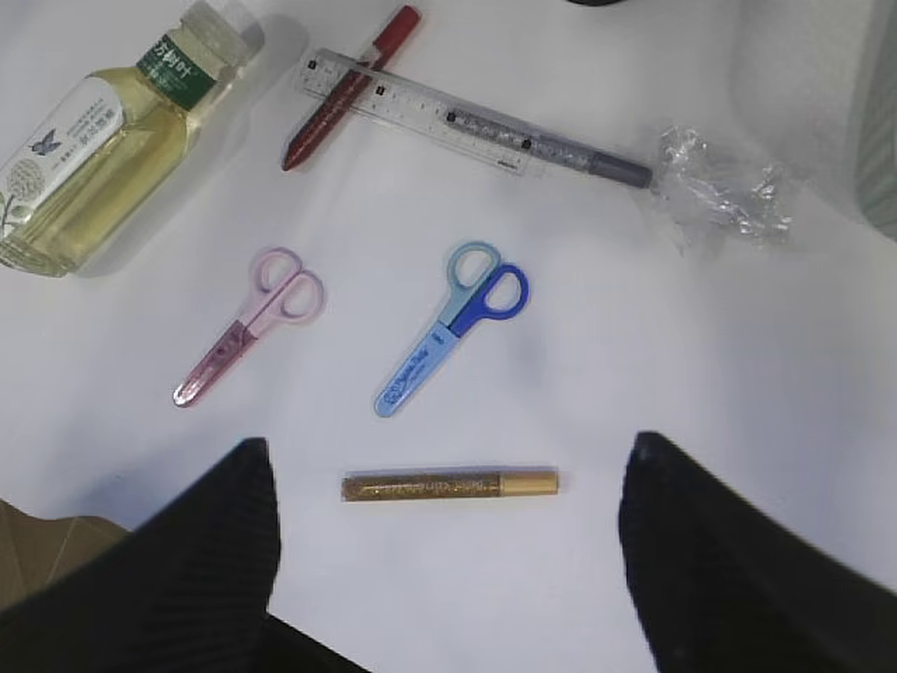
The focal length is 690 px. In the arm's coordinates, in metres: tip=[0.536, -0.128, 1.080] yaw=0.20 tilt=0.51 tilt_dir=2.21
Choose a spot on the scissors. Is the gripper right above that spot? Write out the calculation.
Scissors: at (468, 307)
Going straight down, the gripper lands at: (549, 365)
Gap right in the image ≈ -0.048 m
Gap up in the image ≈ 0.035 m
Image right, in the arm's axes = (cos(yaw), sin(yaw)) = (cos(0.20), sin(0.20)) = (0.980, 0.199)
Image up, in the arm's axes = (-sin(yaw), cos(yaw)) = (-0.199, 0.980)
Move = gap right × image right + gap up × image up = -0.048 × (0.980, 0.199) + 0.035 × (-0.199, 0.980) = (-0.054, 0.025) m
Goal = tip + move = (0.536, -0.128) + (-0.054, 0.025) = (0.482, -0.103) m
Length of the move = √((-0.054)² + 0.025²) = 0.060 m
Lined up (within 0.02 m)? 0.060 ≥ 0.02, so no
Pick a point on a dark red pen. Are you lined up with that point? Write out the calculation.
Dark red pen: at (397, 31)
Going straight down, the gripper lands at: (549, 365)
Gap right in the image ≈ -0.094 m
Gap up in the image ≈ 0.211 m
Image right, in the arm's axes = (cos(yaw), sin(yaw)) = (cos(0.20), sin(0.20)) = (0.980, 0.199)
Image up, in the arm's axes = (-sin(yaw), cos(yaw)) = (-0.199, 0.980)
Move = gap right × image right + gap up × image up = -0.094 × (0.980, 0.199) + 0.211 × (-0.199, 0.980) = (-0.134, 0.188) m
Goal = tip + move = (0.536, -0.128) + (-0.134, 0.188) = (0.402, 0.060) m
Length of the move = √((-0.134)² + 0.188²) = 0.231 m
Lined up (within 0.02 m)? 0.231 ≥ 0.02, so no
